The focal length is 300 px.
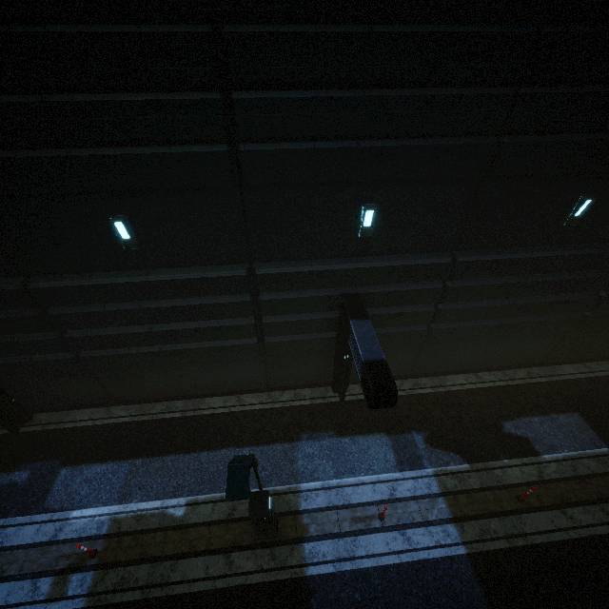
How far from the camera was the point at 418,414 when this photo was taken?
11.6 meters

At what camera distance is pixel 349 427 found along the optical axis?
1121 cm

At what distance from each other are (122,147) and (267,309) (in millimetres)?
5320

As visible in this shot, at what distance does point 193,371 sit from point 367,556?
7.91 metres

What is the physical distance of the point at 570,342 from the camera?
12594 millimetres

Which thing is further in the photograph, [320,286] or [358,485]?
[358,485]

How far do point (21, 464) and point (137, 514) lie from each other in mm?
4722

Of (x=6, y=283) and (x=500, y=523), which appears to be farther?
(x=500, y=523)

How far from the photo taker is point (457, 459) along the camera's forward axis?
34.0ft

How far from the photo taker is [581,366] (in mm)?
13289

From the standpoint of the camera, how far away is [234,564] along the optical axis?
27.1 feet

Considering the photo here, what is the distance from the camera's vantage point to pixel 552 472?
10039mm

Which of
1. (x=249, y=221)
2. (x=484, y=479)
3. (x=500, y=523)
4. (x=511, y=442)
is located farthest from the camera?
(x=511, y=442)

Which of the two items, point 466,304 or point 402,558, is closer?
point 402,558

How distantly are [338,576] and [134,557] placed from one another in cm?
559

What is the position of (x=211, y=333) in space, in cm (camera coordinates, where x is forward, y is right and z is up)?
(984, -300, -94)

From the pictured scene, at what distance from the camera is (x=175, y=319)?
9289mm

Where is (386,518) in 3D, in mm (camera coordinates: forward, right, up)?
(9062, 2450, -6358)

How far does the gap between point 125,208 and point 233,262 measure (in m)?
2.81

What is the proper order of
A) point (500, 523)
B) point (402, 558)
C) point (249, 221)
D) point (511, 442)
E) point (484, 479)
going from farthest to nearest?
point (511, 442)
point (484, 479)
point (500, 523)
point (402, 558)
point (249, 221)

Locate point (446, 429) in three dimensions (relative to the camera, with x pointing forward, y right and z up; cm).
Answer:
(1115, 521, -458)

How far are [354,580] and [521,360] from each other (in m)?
10.7

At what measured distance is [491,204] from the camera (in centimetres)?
813
